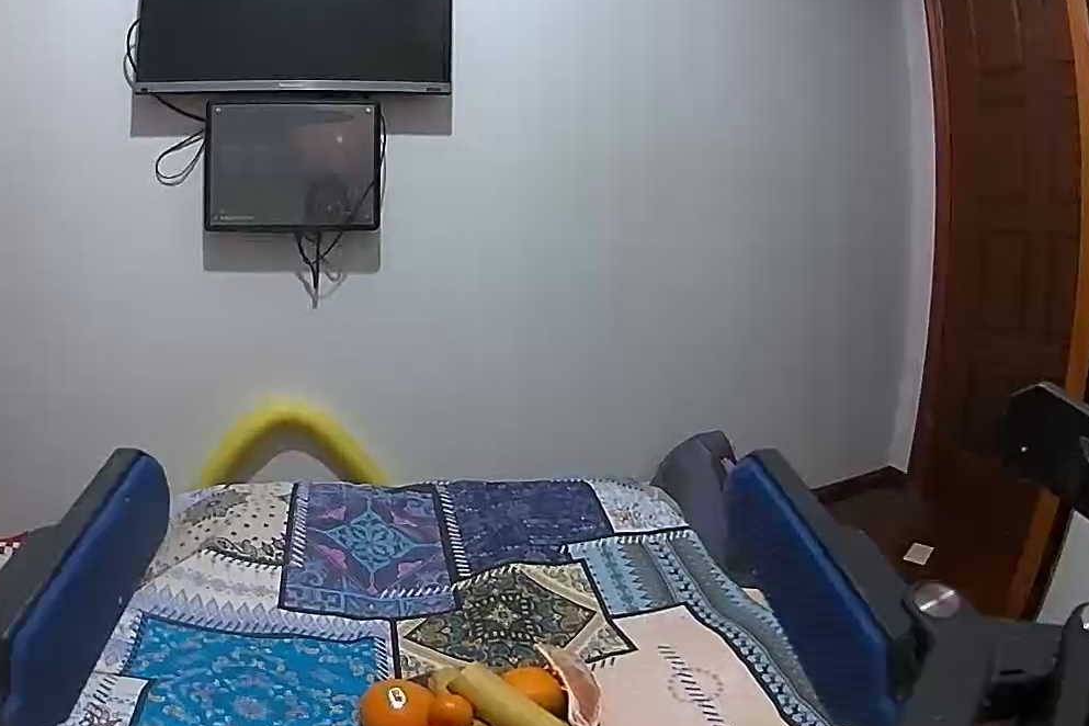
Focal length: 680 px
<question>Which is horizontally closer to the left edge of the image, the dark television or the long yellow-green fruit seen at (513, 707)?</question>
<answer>the dark television</answer>
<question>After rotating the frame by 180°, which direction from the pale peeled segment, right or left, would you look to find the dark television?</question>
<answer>right</answer>
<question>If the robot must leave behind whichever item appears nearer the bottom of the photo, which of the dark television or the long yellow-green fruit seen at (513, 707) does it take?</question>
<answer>the dark television</answer>
